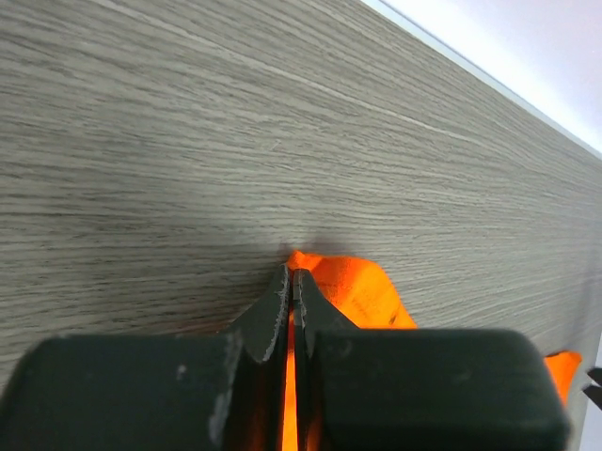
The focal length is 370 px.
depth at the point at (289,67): 5.7in.
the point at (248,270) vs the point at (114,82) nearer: The point at (114,82).
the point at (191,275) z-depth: 5.1in.
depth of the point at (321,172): 6.3in.
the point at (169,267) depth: 4.9in.
